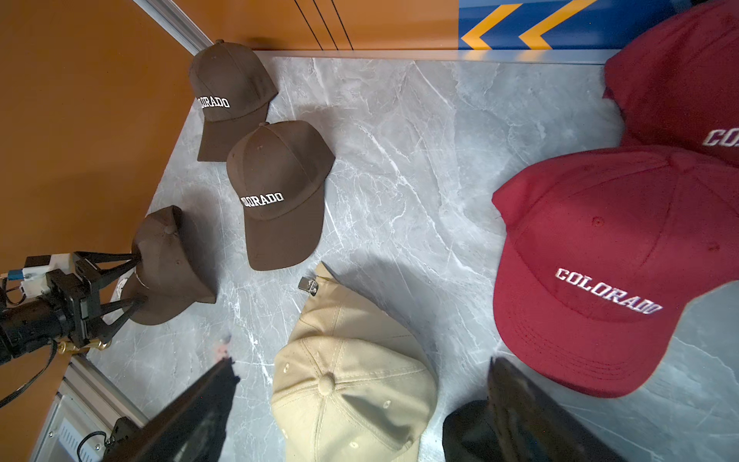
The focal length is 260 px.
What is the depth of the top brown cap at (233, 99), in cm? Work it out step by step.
True span ≈ 14.1 cm
Opposite edges: (200, 103), (275, 95)
Span in pixels = √((275 - 200)² + (103 - 95)²) = 75 px
Distance from the camera = focal length · true span / span in pixels = 260 · 14.1 / 75 = 48.9 cm
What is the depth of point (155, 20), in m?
0.56
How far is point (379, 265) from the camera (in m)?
0.39
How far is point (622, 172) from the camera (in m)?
0.22
